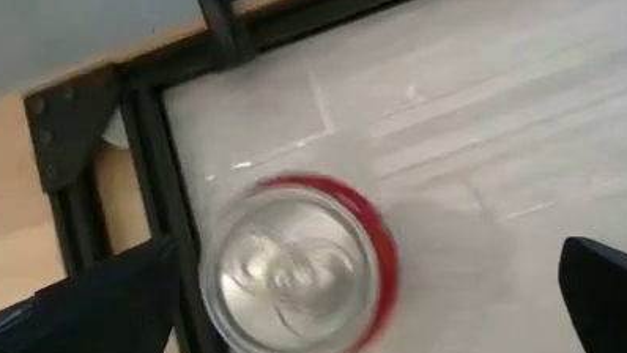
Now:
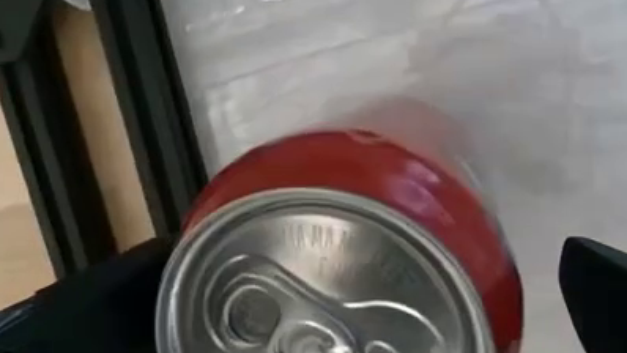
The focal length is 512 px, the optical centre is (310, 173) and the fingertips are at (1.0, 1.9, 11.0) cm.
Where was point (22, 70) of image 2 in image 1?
[73, 193]
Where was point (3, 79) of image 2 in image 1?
[57, 201]
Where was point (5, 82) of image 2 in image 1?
[58, 203]
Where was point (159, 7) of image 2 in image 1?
[174, 144]
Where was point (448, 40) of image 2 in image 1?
[386, 198]
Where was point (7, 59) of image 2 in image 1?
[64, 183]
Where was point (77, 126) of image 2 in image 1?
[107, 236]
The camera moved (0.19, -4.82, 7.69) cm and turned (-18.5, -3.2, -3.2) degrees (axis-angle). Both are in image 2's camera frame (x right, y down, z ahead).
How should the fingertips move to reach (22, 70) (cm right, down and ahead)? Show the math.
Same point in image 1: (73, 193)
Lens distortion: small
Corrected for the turn = (73, 193) rotated by (18.5, 3.2, 3.2) degrees = (101, 12)
Disparity in x = 101 - 22 = 79 px
Pixels from centre = 101 - 310 = -209 px
Depth = (focal length * move right - pixels from centre * move ahead) / disparity = (512 * 0.19 - (-209) * 7.69) / 79 = (97.28 - (-1607.21)) / 79 = 1704.49 / 79 = 21.6 cm
Right of the camera: about -12.3 cm
Down from the camera: about -4.4 cm
Offset = (right, down, depth) - fingertips = (-12.3, -4.4, 21.6) - (1.0, 1.9, 11.0) = (-13.3, -6.3, 10.6) cm
If I closed now, would that point be between the fingertips? no
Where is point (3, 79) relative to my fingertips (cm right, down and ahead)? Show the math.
Same point in image 1: (57, 201)
Lens distortion: small
Corrected for the turn = (57, 201) rotated by (18.5, 3.2, 3.2) degrees = (86, 20)
Disparity in x = 86 - 3 = 83 px
Pixels from centre = 86 - 310 = -224 px
Depth = (focal length * move right - pixels from centre * move ahead) / disparity = (512 * 0.19 - (-224) * 7.69) / 83 = (97.28 - (-1722.56)) / 83 = 1819.84 / 83 = 21.9 cm
Right of the camera: about -13.3 cm
Down from the camera: about -4.1 cm
Offset = (right, down, depth) - fingertips = (-13.3, -4.1, 21.9) - (1.0, 1.9, 11.0) = (-14.3, -6.0, 10.9) cm
If I closed now, would that point be between the fingertips? no
